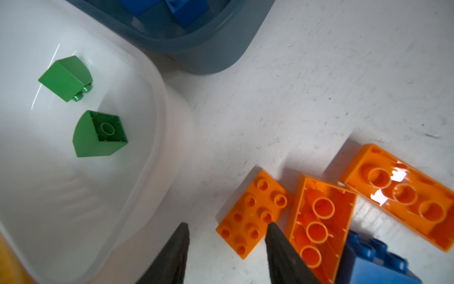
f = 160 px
If the frame were rotated by two half-turns, where would the orange brick at pixel (262,204) sit relative to the blue block at pixel (371,265), left or right?
1) left
2) right
1
If the blue block at pixel (371,265) is dragged toward the orange brick at pixel (262,204), which side of the blue block at pixel (371,265) trails, right or left?
1) left
2) right
2
Which of the blue block at pixel (371,265) or the orange brick at pixel (262,204) sits with a smaller gap to the image's upper border?
1) the blue block
2) the orange brick
2
